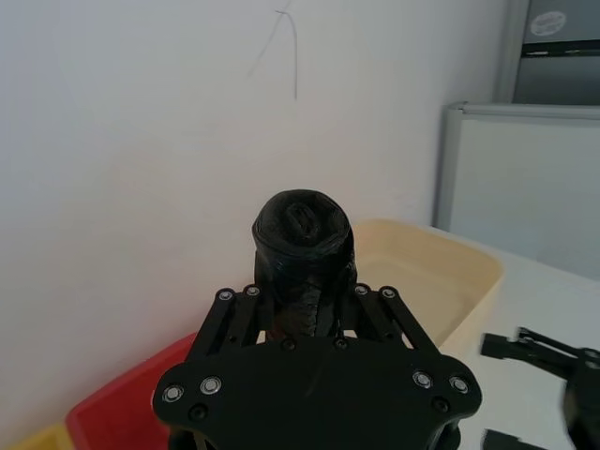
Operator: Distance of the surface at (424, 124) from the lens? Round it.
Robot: It's about 78 cm away.
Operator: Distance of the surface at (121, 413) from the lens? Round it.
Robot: It's about 40 cm away.
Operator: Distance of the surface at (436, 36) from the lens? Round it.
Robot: It's about 72 cm away.
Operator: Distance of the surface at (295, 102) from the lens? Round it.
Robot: It's about 51 cm away.
